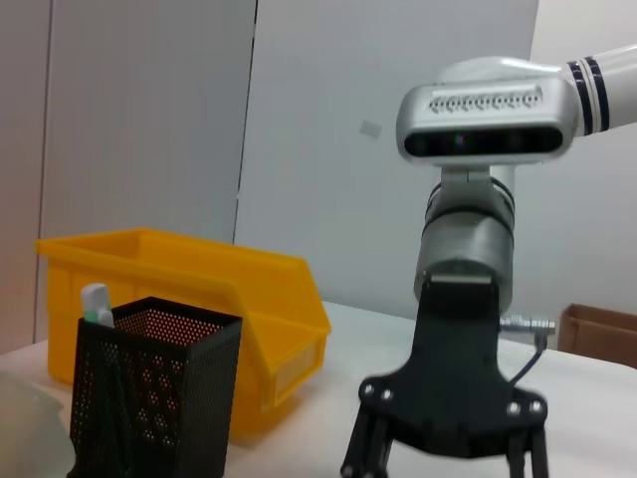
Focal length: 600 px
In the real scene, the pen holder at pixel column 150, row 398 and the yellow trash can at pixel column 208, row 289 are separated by 12 centimetres, point to point.
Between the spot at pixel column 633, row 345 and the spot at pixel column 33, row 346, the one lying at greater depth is the spot at pixel column 633, row 345.
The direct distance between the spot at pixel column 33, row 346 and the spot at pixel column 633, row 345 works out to 228 centimetres.
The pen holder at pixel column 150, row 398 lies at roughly 34 centimetres from the camera.
